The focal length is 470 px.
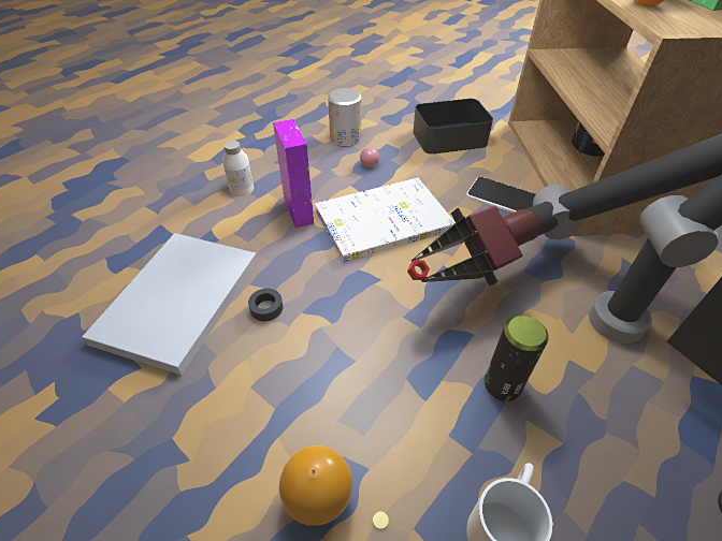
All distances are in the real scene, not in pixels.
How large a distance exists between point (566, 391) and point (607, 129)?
451 mm

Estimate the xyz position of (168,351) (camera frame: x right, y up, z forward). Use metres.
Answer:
(-0.279, -0.117, 0.675)

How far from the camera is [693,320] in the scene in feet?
1.878

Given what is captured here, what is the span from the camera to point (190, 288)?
75.8 centimetres

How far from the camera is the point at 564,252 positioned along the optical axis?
85.1 cm

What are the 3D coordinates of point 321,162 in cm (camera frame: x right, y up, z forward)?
(-8.9, 24.2, 104.3)

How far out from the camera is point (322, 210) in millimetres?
901

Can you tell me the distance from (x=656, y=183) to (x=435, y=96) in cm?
75.7

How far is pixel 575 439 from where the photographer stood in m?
0.612

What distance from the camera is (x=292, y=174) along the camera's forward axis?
805mm

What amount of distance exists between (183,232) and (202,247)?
0.089 metres

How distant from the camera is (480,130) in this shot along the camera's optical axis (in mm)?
1051

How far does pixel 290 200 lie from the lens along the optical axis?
0.857 m

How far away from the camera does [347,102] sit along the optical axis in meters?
1.007

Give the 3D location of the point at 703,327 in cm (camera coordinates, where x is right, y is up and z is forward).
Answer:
(41.5, -6.9, 56.5)

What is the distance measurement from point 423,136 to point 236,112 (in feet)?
1.610
